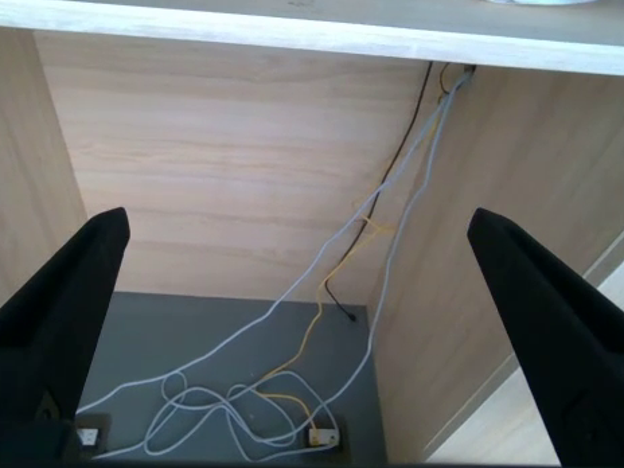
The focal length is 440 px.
pixel (x=144, y=158) rearward offset from pixel (x=284, y=59)	121 mm
pixel (x=314, y=121) depth (from camera)	880 mm
camera depth of pixel (x=20, y=94)	711 mm
sensor-to-pixel (x=308, y=183) distance	983 mm
range pixel (x=144, y=158) to pixel (x=303, y=422)	682 mm
depth to pixel (x=303, y=422)	1025 mm
pixel (x=562, y=143) z distance from camera	555 mm
